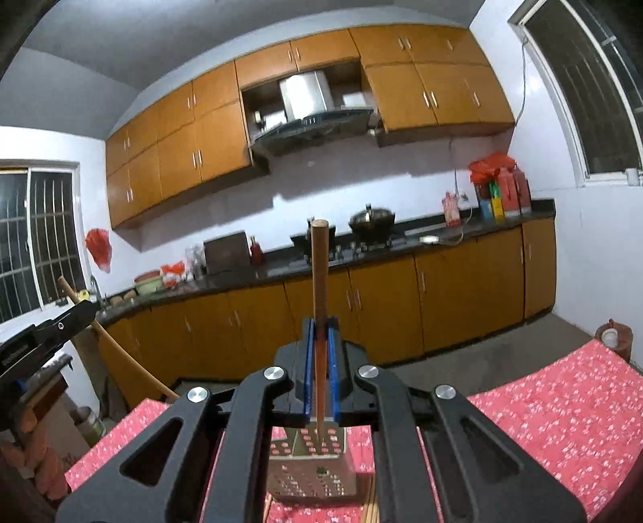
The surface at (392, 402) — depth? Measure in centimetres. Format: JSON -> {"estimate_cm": 6.3}
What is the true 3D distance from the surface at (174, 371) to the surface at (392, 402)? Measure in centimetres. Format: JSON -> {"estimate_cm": 219.7}
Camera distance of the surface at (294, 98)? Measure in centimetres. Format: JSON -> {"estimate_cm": 147.9}
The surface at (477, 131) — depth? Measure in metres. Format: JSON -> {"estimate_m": 1.487}
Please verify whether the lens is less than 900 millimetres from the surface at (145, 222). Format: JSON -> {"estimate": false}
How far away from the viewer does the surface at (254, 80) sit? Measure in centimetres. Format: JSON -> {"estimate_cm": 141.9}
